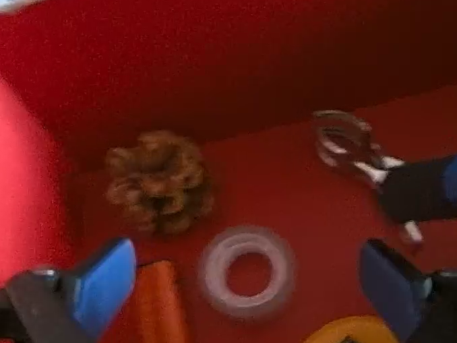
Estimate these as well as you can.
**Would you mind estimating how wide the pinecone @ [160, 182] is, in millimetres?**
47 millimetres

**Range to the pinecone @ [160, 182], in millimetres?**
216 millimetres

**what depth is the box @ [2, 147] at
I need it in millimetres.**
193 millimetres

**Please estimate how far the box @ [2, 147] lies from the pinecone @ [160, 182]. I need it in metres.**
0.071 metres

